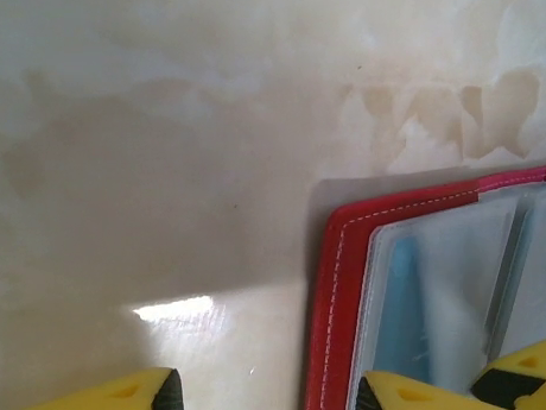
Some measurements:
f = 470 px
Point (455, 136) lies at roughly 5.2 inches from the camera.
In this image, the depth of point (78, 273) is roughly 3.3 inches.
Judging by eye, point (5, 238) is 2.9 inches from the camera.
The front-to-back separation from point (138, 8) back to point (491, 370) is 2.8 inches.
From the viewpoint of this photo, point (457, 264) is 5.4 inches away.
In camera coordinates, point (468, 332) has a depth of 6.0 inches.
In the real scene, point (5, 238) and point (455, 136) are separated by 4.5 inches, point to point.
